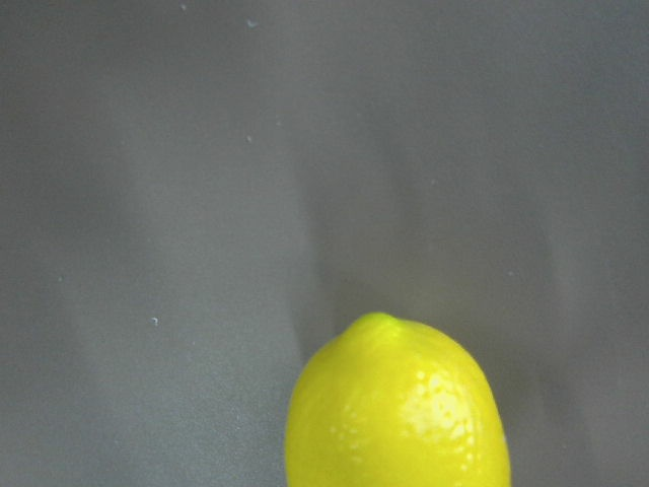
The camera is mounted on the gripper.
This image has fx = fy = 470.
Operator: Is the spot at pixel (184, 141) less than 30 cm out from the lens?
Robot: Yes
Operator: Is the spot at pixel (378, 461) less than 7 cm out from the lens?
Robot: No
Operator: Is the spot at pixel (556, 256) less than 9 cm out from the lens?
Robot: No
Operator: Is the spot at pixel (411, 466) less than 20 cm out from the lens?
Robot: Yes
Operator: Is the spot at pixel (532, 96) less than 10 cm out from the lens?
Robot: No
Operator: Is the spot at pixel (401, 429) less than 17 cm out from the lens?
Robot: Yes
